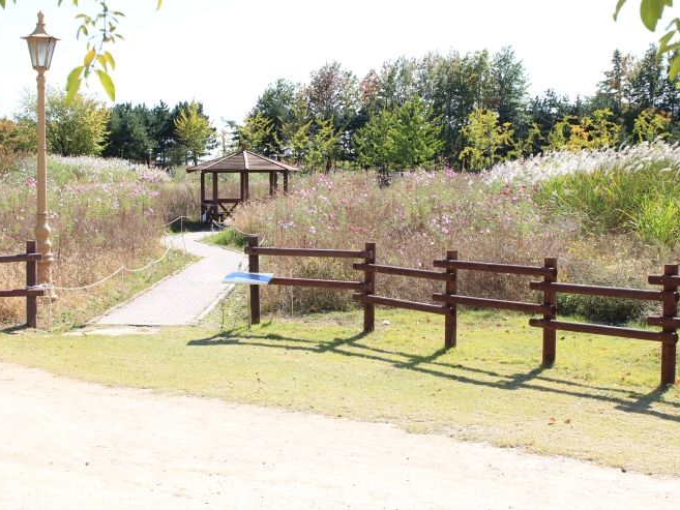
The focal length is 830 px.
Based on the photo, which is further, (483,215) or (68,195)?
(68,195)

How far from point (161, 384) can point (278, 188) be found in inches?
856

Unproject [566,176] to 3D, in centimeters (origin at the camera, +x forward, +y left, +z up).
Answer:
(1807, -495, 172)

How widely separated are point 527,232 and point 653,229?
214 cm

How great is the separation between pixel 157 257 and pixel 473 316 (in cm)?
891

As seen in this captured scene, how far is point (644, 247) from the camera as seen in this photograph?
13929 mm

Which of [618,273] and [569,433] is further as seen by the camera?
[618,273]

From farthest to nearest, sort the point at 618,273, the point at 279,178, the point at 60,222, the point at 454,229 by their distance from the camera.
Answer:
1. the point at 279,178
2. the point at 60,222
3. the point at 454,229
4. the point at 618,273

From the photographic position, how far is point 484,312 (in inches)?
514

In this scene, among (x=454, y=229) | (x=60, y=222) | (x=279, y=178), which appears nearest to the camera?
(x=454, y=229)

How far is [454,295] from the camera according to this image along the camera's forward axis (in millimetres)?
10666

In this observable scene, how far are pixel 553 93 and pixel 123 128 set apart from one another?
3299 centimetres

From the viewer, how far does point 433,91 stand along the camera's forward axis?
6296 centimetres

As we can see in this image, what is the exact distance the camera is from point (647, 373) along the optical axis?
9337mm

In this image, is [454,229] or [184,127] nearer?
[454,229]

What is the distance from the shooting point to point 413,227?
1645cm

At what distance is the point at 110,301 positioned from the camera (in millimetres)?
14251

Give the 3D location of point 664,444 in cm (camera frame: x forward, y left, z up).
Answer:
(662, -261, -152)

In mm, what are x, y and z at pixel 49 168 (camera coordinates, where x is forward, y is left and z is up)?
(34064, 11862, 3547)

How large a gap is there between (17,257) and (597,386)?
8284 millimetres

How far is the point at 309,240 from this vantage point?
51.9 feet

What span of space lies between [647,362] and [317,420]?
14.6 feet

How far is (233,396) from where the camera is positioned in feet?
27.4
